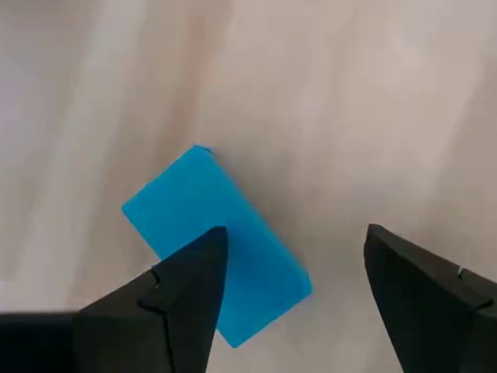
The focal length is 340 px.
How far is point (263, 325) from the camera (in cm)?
10.7
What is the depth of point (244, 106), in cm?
11.7
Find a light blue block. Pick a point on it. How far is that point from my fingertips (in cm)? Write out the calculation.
Where the fingertips would meet: pixel (300, 241), depth ≈ 10.9 cm
Light blue block: pixel (192, 201), depth ≈ 10.6 cm
Ahead = object depth - fingertip depth = 10.6 - 10.9 = -0.3 cm
Right of the fingertips ≈ -3.4 cm
Down from the fingertips ≈ -1.3 cm
Distance = √(ahead² + right² + down²) = √((-0.3)² + (-3.4)² + (-1.3)²) = 3.7 cm
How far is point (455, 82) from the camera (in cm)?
11.6
